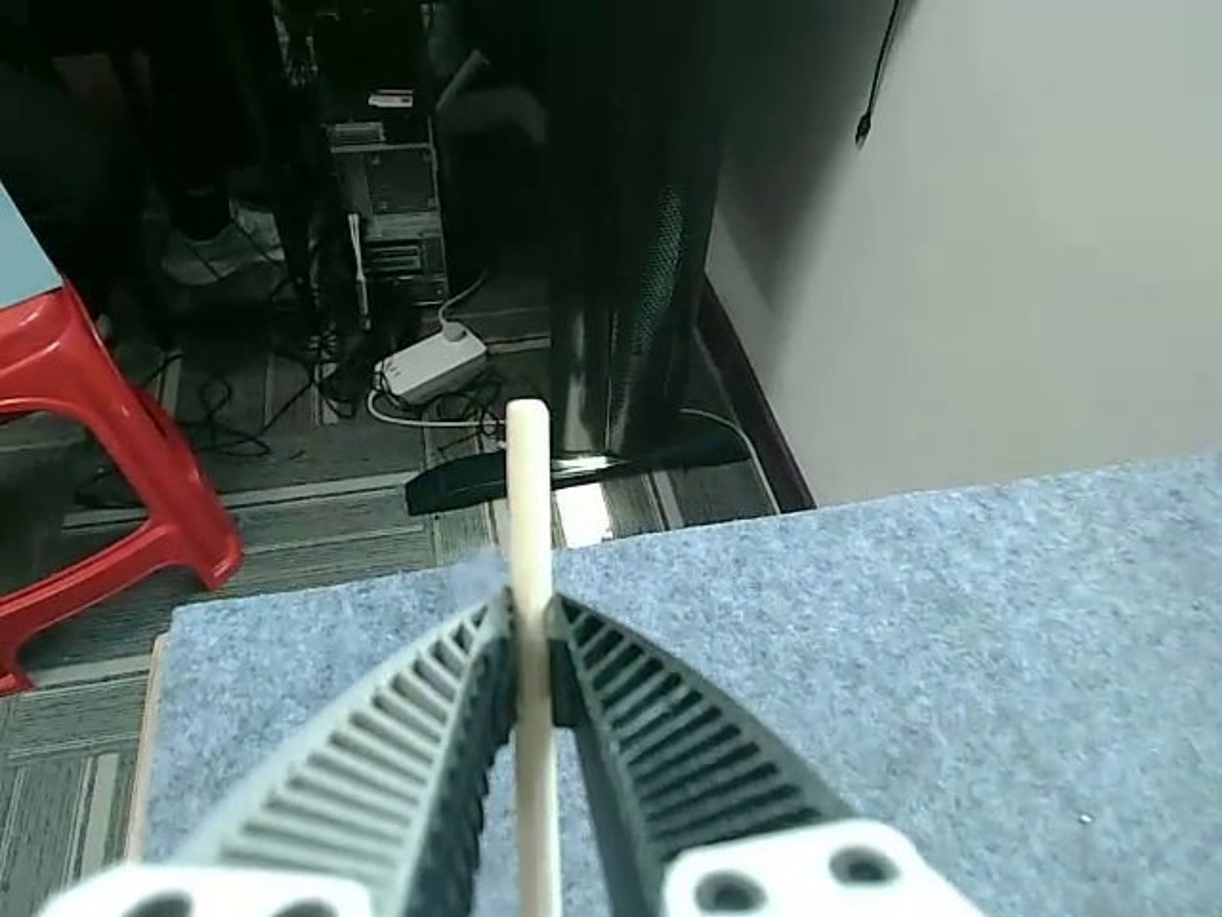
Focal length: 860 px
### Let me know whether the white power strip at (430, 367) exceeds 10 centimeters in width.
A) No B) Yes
A)

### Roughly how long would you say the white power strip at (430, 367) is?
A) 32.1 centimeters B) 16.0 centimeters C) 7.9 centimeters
B)

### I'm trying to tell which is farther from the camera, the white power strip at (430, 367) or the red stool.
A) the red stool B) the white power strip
B)

